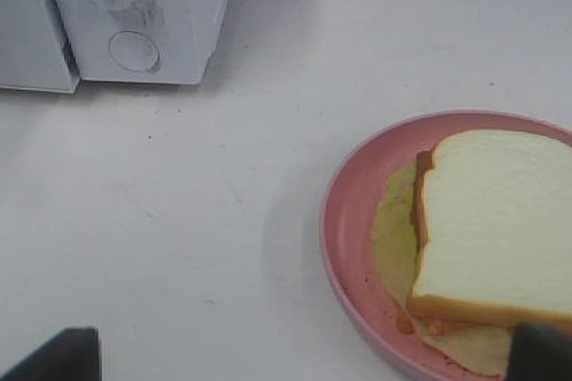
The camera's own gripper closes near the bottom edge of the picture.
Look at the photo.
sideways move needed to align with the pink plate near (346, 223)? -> right by 1.3 inches
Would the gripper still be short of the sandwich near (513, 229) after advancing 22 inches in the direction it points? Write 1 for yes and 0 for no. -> 0
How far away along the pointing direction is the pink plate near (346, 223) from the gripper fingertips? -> 12.1 inches
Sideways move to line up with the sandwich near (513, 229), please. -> right by 4.9 inches
